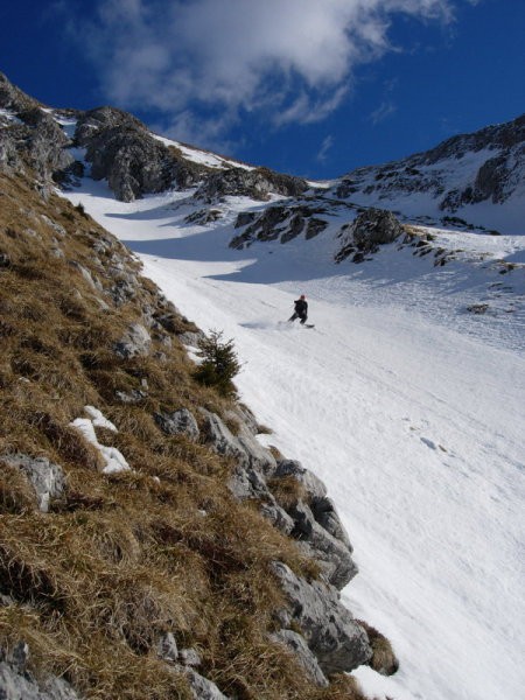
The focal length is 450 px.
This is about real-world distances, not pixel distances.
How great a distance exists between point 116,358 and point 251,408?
505 cm

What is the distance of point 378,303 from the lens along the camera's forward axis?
107 feet

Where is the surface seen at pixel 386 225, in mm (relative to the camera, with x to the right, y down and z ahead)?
(13076, -13076, 47312)

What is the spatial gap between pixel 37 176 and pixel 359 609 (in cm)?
2844

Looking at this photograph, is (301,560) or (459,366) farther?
(459,366)

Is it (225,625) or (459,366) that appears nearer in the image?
(225,625)

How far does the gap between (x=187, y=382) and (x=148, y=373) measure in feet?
3.07

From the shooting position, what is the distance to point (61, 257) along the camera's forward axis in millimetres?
12859

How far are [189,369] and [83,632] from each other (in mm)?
7008

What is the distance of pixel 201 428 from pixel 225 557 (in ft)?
9.05

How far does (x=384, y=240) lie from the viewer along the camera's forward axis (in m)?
46.9

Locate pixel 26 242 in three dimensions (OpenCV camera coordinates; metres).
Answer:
(-6.27, -2.87, 11.94)

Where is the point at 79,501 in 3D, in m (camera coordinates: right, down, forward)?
(-2.05, 1.70, 5.05)

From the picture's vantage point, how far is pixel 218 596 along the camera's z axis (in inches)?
198

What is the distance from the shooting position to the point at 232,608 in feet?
16.3

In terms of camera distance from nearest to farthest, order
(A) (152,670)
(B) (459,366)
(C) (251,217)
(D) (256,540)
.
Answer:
(A) (152,670), (D) (256,540), (B) (459,366), (C) (251,217)

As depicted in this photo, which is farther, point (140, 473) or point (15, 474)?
point (140, 473)

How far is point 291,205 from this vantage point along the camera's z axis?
6862cm

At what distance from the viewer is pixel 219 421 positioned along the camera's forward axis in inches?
331

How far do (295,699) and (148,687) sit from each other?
1772 mm

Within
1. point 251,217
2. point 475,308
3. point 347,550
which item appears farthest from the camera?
point 251,217

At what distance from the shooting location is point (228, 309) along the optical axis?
2722cm

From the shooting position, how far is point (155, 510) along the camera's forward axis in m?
5.55
